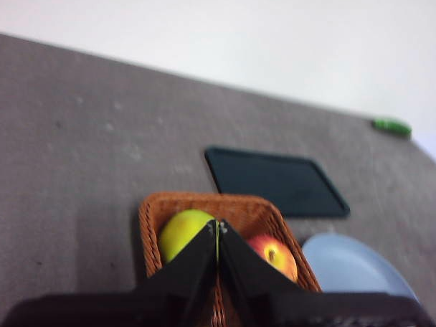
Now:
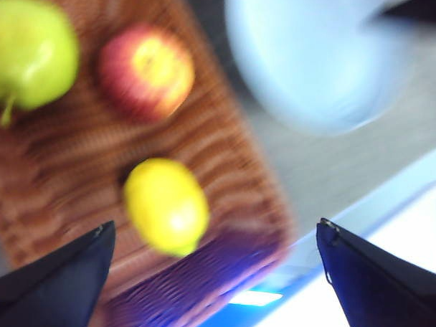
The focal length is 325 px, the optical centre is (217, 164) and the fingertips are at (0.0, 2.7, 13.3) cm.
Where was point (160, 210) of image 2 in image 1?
out of view
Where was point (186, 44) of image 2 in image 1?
[291, 252]
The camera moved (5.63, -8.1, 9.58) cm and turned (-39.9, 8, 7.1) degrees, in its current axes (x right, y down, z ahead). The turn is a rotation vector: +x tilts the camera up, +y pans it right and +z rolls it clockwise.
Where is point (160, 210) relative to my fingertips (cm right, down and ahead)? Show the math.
In image 1: out of view, so can't triangulate
Depth ≈ 23.0 cm
Right of the camera = (x − centre x) × depth / focal length = (160 − 217) × 23.0 / 325 = -4.0 cm
Down from the camera = (y − centre y) × depth / focal length = (210 − 164) × 23.0 / 325 = 3.3 cm
Offset = (right, down, depth) − fingertips = (-4.0, 3.3, 23.0) − (0.0, 2.7, 13.3) = (-4.0, 0.6, 9.7) cm
Between the fingers? no
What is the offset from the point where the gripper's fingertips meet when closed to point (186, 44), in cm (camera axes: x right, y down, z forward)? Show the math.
In image 1: (291, 252)
Lens distortion: small
With the camera's turn undone = (291, 252) rotated by (39.9, -8, -7.1) degrees = (242, 7)
Parallax in x = 242 − 186 = 56 px
Pixels from centre = 242 − 217 = 25 px
Depth = (focal length × move right − pixels from centre × move ahead) / parallax = (325 × 5.63 − 25 × 9.58) / 56 = (1829.75 − 239.5) / 56 = 1590.25 / 56 = 28.4 cm
Right of the camera = (x − centre x) × depth / focal length = (186 − 217) × 28.4 / 325 = -2.7 cm
Down from the camera = (y − centre y) × depth / focal length = (44 − 164) × 28.4 / 325 = -10.5 cm
Offset = (right, down, depth) − fingertips = (-2.7, -10.5, 28.4) − (0.0, 2.7, 13.3) = (-2.7, -13.2, 15.1) cm
Between the fingers? no
